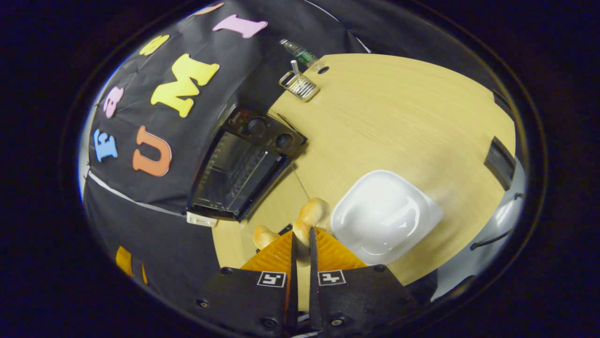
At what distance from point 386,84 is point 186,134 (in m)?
0.917

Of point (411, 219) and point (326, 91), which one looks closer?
point (411, 219)

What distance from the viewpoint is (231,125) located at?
246 mm

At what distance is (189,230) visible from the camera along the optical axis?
2.325 ft

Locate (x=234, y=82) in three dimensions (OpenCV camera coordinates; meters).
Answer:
(-0.333, -0.511, 0.568)

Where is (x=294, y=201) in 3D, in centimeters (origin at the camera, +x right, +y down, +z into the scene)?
(-1.5, 7.5, 33.6)

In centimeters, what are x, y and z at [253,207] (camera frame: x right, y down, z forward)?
(-14.0, 11.8, 42.0)

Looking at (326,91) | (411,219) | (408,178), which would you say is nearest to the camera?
(411,219)

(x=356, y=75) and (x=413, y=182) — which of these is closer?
(x=413, y=182)

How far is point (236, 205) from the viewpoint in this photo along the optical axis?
393 millimetres

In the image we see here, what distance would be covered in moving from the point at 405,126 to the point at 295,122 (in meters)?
0.323

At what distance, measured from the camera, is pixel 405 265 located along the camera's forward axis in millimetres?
141

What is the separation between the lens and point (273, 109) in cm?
60.6

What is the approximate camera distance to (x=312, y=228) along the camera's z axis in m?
0.135

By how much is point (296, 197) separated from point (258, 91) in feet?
2.136

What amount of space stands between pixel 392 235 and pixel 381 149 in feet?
0.547

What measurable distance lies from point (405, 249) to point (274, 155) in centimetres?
34.1

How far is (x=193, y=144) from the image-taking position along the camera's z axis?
676mm

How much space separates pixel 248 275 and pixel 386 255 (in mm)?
211

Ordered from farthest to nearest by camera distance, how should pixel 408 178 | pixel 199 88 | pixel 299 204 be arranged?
pixel 199 88
pixel 299 204
pixel 408 178

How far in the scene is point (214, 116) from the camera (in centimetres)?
64.3

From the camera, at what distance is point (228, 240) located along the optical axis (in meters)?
0.489
